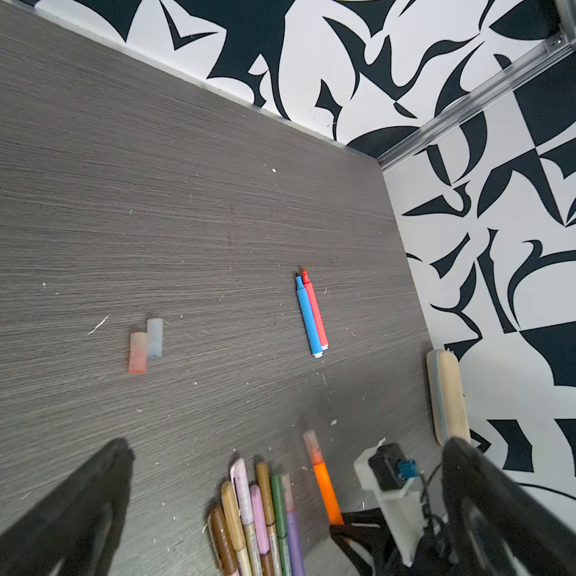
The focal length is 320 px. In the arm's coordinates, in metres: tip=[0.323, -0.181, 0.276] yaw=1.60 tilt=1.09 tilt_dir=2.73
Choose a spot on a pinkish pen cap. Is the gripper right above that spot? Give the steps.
Pinkish pen cap: at (238, 471)
Where the gripper would land: (85, 453)
Gap right in the picture ≈ 0.151 m
Gap up in the picture ≈ -0.017 m
Picture right, in the arm's axes = (cos(yaw), sin(yaw)) = (cos(1.60), sin(1.60)) = (-0.029, 1.000)
Picture up, in the arm's axes = (-sin(yaw), cos(yaw)) = (-1.000, -0.029)
Move = gap right × picture right + gap up × picture up = 0.151 × (-0.029, 1.000) + (-0.017) × (-1.000, -0.029) = (0.013, 0.151) m
Target = tip + move = (0.323, -0.181) + (0.013, 0.151) = (0.336, -0.030) m
Length of the move = √(0.013² + 0.151²) = 0.152 m
Lined up (within 0.02 m)? 0.152 ≥ 0.02, so no
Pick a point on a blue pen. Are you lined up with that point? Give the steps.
Blue pen: at (302, 291)
Where the gripper would land: (85, 453)
Gap right in the picture ≈ 0.244 m
Gap up in the picture ≈ 0.204 m
Picture right, in the arm's axes = (cos(yaw), sin(yaw)) = (cos(1.60), sin(1.60)) = (-0.029, 1.000)
Picture up, in the arm's axes = (-sin(yaw), cos(yaw)) = (-1.000, -0.029)
Move = gap right × picture right + gap up × picture up = 0.244 × (-0.029, 1.000) + 0.204 × (-1.000, -0.029) = (-0.211, 0.238) m
Target = tip + move = (0.323, -0.181) + (-0.211, 0.238) = (0.112, 0.057) m
Length of the move = √((-0.211)² + 0.238²) = 0.318 m
Lined up (within 0.02 m)? 0.318 ≥ 0.02, so no
